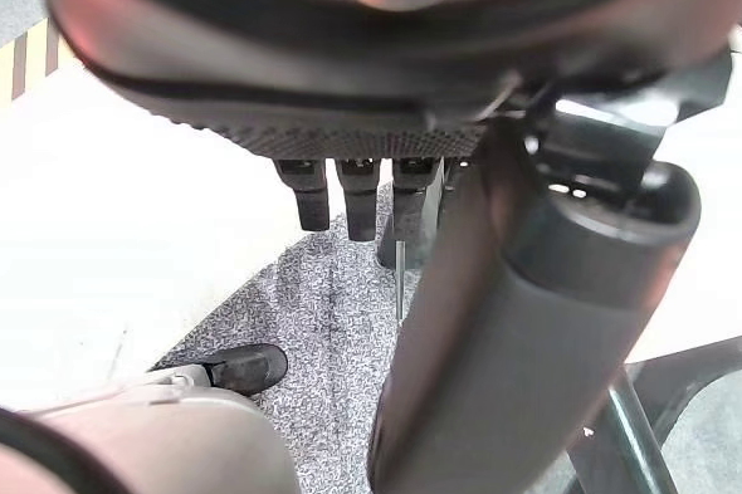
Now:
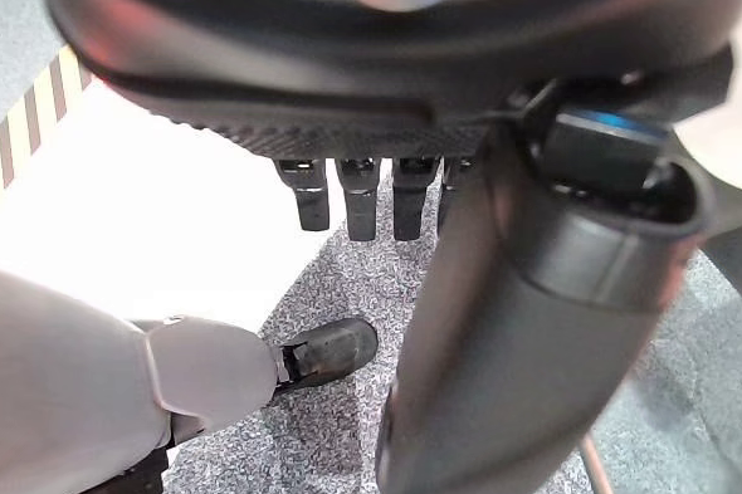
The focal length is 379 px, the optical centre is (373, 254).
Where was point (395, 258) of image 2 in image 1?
[316, 299]
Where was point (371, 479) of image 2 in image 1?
hidden
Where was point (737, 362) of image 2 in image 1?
hidden
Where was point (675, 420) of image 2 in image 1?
hidden
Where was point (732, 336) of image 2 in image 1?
hidden
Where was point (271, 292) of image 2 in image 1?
[198, 308]
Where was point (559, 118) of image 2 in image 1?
on the gripper
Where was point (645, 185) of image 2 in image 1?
on the gripper
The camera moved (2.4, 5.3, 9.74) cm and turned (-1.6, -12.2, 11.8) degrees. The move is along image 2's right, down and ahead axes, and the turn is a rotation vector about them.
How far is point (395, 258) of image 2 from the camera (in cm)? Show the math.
In image 1: (316, 299)
Lens distortion: small
With the camera's turn undone = (316, 299) rotated by (1.6, 12.2, -11.8) degrees = (406, 290)
Disparity in y = 290 − 258 = 32 px
Pixels from centre = 290 − 254 = 36 px
Depth = (focal length × move down − pixels from centre × move ahead) ÷ disparity = (379 × 5.3 − 36 × 9.74) ÷ 32 = (2008.7 − 350.64) ÷ 32 = 1658.06 ÷ 32 = 51.8 cm
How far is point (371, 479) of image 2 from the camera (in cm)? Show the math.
In image 1: hidden, so can't triangulate
Depth ≈ 47.4 cm
